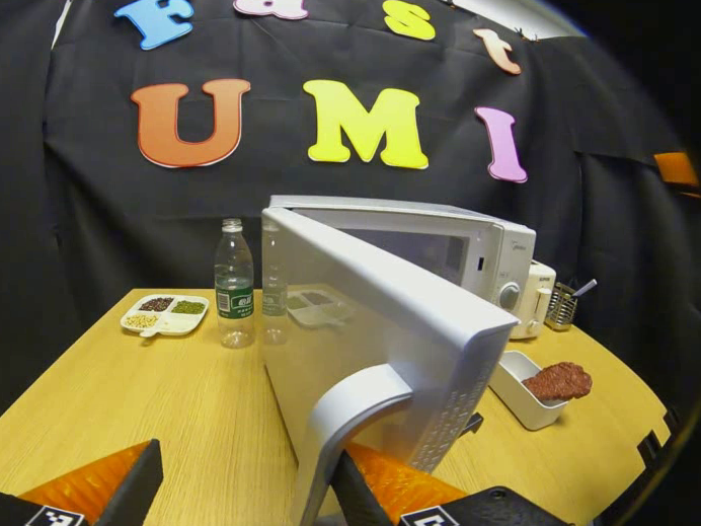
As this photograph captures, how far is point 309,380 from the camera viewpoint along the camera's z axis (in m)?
0.223

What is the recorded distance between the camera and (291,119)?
29.11 inches

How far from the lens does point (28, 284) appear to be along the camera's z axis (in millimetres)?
462

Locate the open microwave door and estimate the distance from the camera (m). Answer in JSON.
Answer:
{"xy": [385, 344], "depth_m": 0.133}

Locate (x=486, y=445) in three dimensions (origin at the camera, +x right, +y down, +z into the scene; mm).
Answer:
(174, 214, 291)

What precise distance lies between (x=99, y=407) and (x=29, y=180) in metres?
0.652

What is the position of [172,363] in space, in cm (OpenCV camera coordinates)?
(-24.0, 15.6, 37.5)

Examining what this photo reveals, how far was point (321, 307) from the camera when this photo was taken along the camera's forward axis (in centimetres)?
20.0

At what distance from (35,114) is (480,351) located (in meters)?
0.957

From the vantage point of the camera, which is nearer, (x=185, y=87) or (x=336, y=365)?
(x=336, y=365)

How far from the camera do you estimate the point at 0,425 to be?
0.487 ft

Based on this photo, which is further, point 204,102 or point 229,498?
point 204,102

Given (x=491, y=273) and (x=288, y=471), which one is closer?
(x=288, y=471)

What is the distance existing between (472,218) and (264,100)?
60.1 cm

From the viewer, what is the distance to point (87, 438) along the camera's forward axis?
19.8 cm

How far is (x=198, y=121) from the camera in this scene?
0.660m

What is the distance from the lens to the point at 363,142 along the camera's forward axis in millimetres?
802

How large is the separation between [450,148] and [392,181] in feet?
0.768
